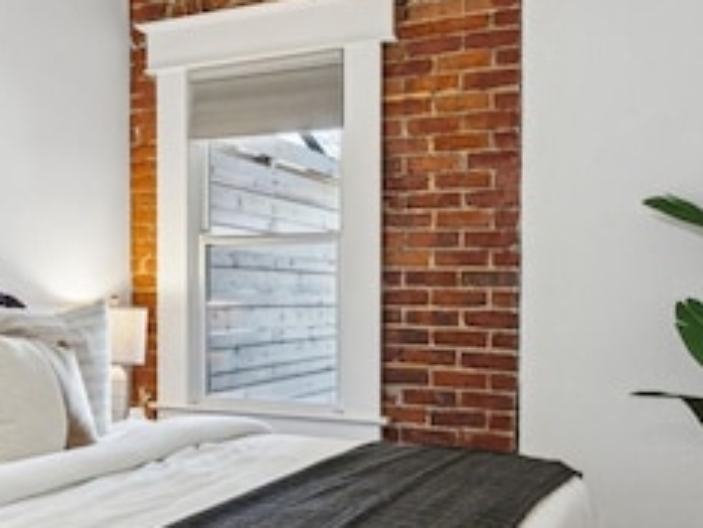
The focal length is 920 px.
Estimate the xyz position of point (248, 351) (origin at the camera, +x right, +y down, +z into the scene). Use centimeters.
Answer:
(-49, 41, 422)

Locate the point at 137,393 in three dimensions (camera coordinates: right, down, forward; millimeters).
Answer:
(-1028, 619, 4267)

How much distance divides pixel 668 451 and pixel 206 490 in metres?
1.94

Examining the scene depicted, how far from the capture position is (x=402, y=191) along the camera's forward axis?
153 inches

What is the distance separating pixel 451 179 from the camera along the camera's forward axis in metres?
3.82

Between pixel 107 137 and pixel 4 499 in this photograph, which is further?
pixel 107 137

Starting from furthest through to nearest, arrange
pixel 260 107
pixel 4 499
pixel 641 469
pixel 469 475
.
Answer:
1. pixel 260 107
2. pixel 641 469
3. pixel 469 475
4. pixel 4 499

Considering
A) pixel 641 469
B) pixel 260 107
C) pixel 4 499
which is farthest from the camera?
pixel 260 107

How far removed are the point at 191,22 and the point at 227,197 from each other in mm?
803

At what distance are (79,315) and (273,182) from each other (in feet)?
4.90

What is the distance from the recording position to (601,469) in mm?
3540

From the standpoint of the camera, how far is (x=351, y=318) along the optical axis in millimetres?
3909

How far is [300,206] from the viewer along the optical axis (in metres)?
4.19

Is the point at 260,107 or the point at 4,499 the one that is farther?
the point at 260,107

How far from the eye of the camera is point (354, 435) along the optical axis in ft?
12.7

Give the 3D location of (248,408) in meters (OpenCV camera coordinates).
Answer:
(-0.47, 0.65, 4.10)

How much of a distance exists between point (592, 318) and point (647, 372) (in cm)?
27

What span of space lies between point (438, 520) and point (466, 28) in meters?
2.37

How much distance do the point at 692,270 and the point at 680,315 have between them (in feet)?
1.20

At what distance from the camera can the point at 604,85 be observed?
11.8 feet

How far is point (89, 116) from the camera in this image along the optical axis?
407cm

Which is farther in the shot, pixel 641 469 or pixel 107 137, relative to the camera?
pixel 107 137

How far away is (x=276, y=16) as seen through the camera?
4.03 meters
